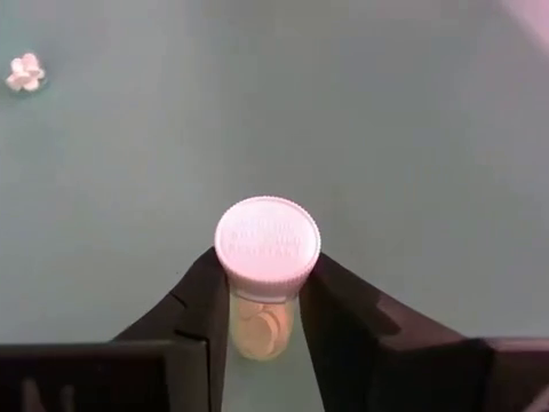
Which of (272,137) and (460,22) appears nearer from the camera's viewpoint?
(272,137)

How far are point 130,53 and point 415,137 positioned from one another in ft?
0.58

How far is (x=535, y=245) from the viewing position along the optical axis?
17.8 cm

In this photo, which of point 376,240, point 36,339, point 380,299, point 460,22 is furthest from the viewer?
point 460,22

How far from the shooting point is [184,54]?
0.23 meters

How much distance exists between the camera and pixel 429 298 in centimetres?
16.0

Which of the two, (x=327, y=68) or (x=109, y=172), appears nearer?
(x=109, y=172)

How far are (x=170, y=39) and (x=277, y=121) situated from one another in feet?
0.32

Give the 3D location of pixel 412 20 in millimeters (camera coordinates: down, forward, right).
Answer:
(-127, 264, 93)

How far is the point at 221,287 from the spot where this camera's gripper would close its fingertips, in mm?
31

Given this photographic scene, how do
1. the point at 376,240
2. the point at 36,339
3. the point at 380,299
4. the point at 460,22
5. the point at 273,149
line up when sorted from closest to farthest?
the point at 380,299 < the point at 36,339 < the point at 376,240 < the point at 273,149 < the point at 460,22

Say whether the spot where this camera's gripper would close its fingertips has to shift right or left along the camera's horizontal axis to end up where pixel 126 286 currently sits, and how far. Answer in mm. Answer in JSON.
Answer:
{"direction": "left", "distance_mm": 61}

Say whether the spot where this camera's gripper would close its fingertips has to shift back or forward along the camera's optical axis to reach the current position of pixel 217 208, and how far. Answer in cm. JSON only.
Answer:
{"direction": "forward", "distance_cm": 6.3}

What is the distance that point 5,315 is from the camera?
138 mm

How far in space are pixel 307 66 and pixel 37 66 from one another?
158 mm

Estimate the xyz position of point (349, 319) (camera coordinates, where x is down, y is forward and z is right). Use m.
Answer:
(0.022, 0.073, 0.014)

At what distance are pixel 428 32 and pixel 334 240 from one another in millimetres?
175

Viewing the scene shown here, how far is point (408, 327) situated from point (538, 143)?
0.639ft

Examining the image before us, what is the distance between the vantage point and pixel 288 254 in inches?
3.64

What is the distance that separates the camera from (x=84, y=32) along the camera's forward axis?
231mm

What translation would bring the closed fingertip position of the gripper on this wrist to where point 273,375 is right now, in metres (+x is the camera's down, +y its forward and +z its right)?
(0.045, 0.029, 0.000)

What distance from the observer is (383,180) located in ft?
0.62

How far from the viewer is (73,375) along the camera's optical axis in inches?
1.27

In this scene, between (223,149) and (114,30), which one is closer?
(223,149)

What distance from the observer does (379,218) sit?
0.586 feet

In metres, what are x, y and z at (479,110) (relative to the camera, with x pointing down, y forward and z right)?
(-0.054, 0.222, 0.115)

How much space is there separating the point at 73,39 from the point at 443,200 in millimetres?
237
